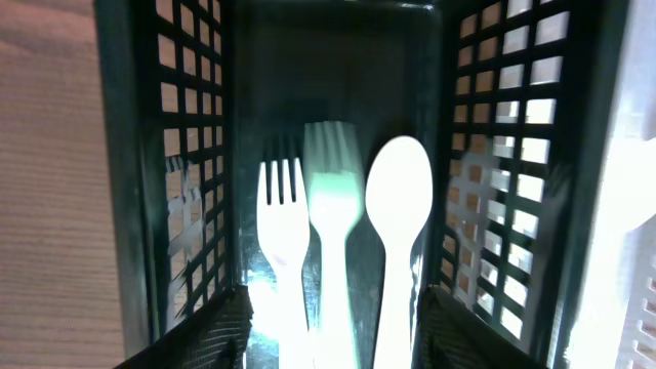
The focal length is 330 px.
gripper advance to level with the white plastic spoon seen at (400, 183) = 7.3 cm.
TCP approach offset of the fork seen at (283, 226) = 6.5 cm.
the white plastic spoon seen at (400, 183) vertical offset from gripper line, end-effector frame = Up: 0.3 cm.
